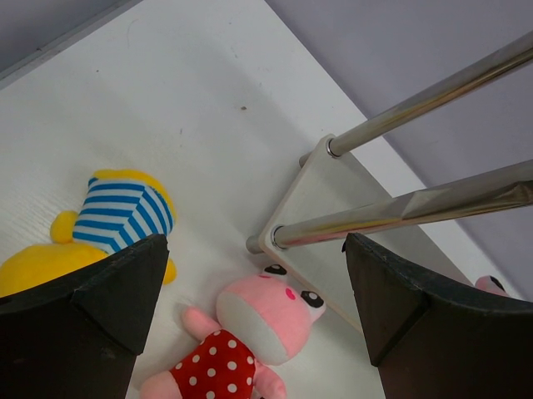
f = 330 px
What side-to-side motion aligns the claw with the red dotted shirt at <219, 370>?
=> I'd say 0.041 m to the left.
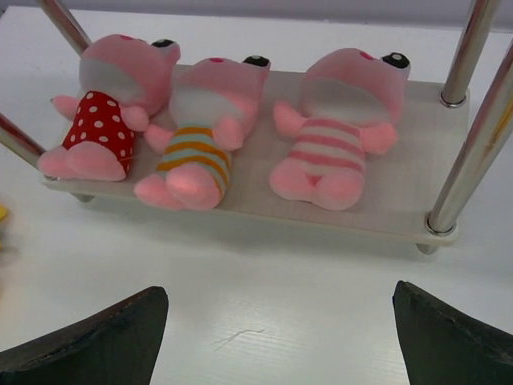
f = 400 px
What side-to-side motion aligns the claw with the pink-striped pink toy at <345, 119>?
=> I'd say 0.057 m to the right.
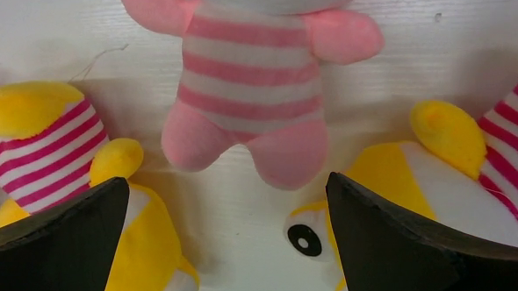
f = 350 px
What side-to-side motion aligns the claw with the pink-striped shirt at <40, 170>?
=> I'd say 0.118 m to the left.
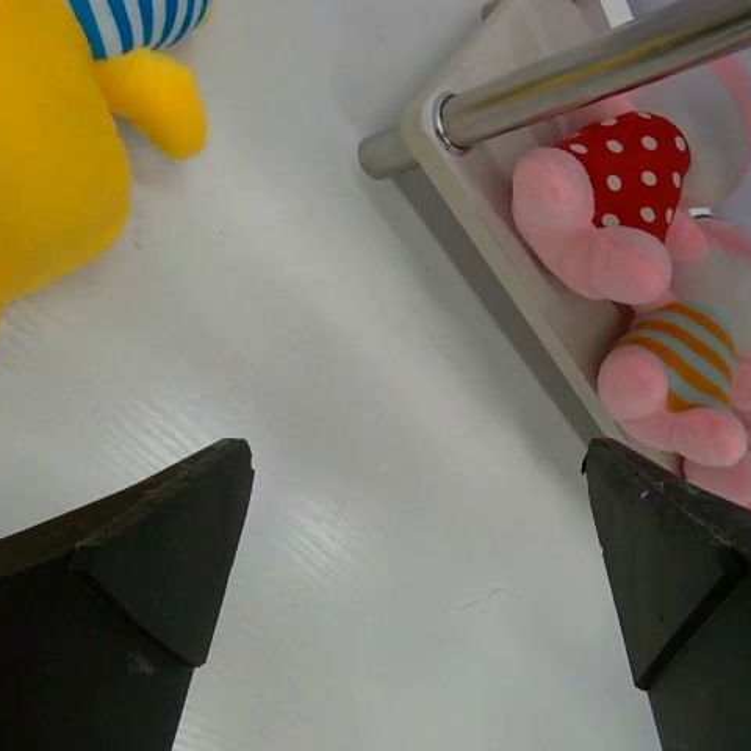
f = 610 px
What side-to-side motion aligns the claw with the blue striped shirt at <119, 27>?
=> I'd say 0.099 m to the left.
